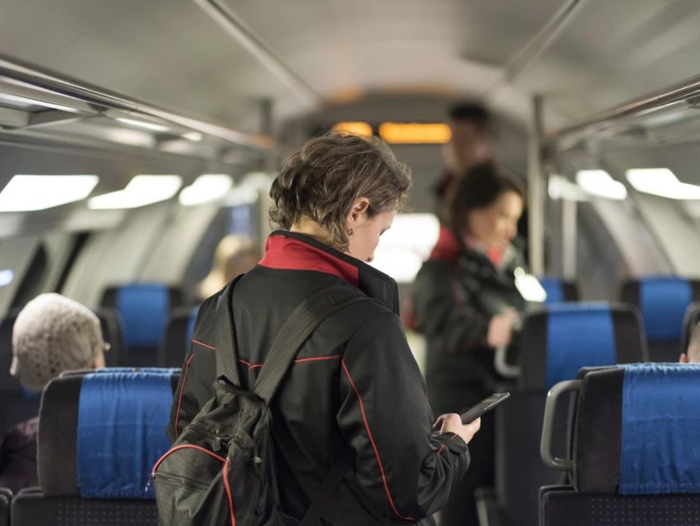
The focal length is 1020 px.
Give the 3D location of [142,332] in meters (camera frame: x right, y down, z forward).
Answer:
(-1.38, 0.46, 6.77)

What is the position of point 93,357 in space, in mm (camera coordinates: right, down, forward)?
(-907, 333, 3603)

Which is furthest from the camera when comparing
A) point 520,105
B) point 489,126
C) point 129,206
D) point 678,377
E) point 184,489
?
point 489,126

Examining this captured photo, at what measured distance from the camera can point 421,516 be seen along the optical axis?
2273 millimetres

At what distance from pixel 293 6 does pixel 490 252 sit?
183 cm

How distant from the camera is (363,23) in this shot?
709 cm

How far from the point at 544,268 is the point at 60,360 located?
729cm

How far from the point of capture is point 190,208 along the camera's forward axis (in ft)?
28.2

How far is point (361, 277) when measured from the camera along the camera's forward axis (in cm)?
229

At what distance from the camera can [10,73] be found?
2965 millimetres

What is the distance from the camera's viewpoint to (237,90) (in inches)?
300

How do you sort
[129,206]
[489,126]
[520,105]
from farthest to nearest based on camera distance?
[489,126] > [520,105] > [129,206]

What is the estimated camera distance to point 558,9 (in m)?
5.43

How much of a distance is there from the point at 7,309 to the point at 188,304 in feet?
5.70

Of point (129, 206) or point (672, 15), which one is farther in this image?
point (129, 206)

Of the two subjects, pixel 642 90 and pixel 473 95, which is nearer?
pixel 642 90

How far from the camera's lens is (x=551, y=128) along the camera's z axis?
9360 millimetres

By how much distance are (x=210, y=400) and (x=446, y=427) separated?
58 centimetres

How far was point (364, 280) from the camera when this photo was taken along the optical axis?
2293mm

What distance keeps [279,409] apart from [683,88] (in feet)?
7.75

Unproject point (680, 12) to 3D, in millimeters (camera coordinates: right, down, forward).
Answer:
(1405, -1063, 4334)

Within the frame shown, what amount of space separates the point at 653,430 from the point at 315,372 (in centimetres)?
116

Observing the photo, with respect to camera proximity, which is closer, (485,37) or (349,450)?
(349,450)
